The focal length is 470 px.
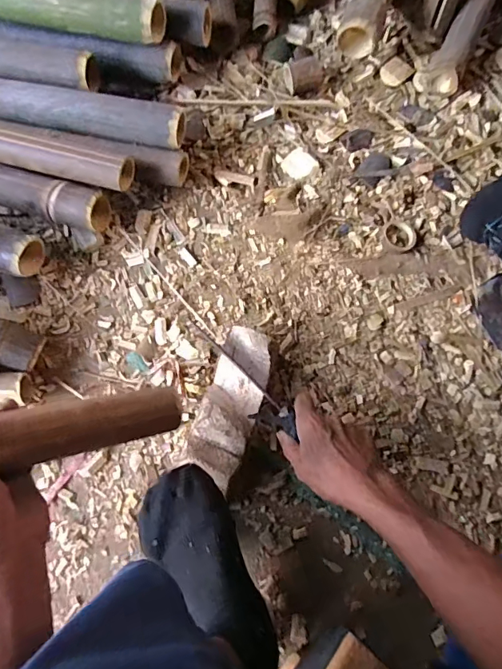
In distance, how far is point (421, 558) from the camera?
0.421 metres

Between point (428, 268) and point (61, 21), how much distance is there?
26.02 inches

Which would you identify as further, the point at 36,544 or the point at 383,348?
the point at 383,348

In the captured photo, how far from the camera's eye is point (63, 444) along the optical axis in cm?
42.3

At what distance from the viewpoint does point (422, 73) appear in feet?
2.506

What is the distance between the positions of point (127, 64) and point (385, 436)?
0.685 m

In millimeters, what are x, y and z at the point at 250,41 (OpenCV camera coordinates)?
(-1, -508, 785)

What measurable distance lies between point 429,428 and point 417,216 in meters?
0.313

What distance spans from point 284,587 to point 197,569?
0.157 metres

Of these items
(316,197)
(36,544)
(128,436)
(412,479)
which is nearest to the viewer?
(36,544)

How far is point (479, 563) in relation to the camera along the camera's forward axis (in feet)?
1.312

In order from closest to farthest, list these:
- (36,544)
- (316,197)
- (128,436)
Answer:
(36,544)
(128,436)
(316,197)

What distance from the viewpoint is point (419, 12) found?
764 millimetres

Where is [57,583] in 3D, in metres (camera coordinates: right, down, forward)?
(-0.239, 0.307, 0.579)

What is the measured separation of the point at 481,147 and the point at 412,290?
263 mm

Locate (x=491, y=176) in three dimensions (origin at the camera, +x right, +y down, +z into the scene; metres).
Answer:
(0.366, -0.243, 0.721)

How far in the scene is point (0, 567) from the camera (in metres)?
0.351

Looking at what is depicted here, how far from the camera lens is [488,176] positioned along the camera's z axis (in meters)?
0.723

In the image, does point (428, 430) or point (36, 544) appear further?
point (428, 430)

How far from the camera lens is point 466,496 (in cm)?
62.1

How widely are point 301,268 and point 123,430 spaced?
1.185ft

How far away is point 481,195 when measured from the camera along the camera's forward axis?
0.688 m

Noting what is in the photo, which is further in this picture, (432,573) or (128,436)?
(128,436)
